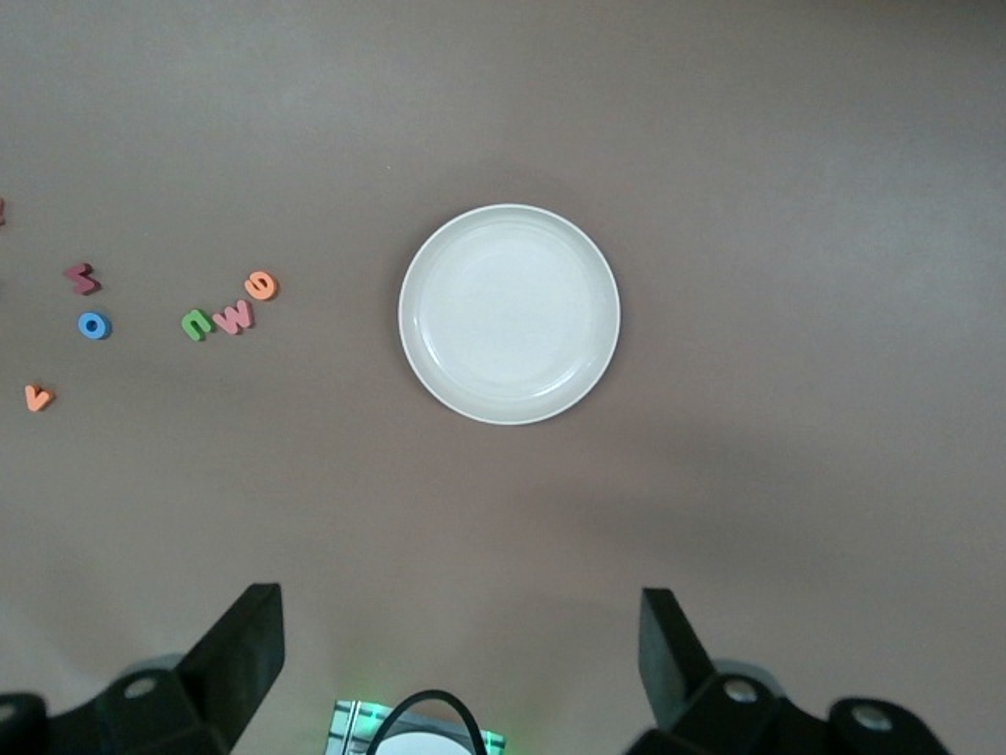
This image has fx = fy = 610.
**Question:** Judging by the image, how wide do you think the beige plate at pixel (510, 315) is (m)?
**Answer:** 0.204 metres

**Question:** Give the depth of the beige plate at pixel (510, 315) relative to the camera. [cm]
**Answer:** 56.4 centimetres

